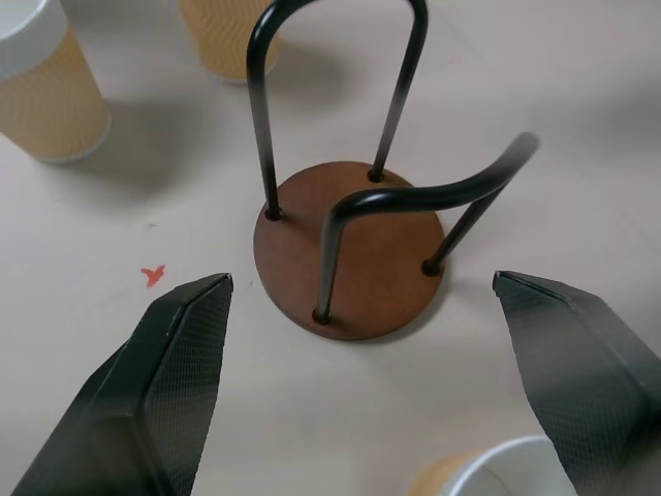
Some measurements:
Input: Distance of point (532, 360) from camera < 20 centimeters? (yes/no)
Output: yes
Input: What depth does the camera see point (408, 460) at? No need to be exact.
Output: Its depth is about 19 centimeters.
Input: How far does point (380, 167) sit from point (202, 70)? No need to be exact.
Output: That's roughly 14 centimeters.
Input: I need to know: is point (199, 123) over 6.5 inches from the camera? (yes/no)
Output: yes
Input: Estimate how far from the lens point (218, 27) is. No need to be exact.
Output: It's about 23 centimeters away.
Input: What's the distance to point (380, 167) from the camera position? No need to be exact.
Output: Estimated at 24 centimeters.
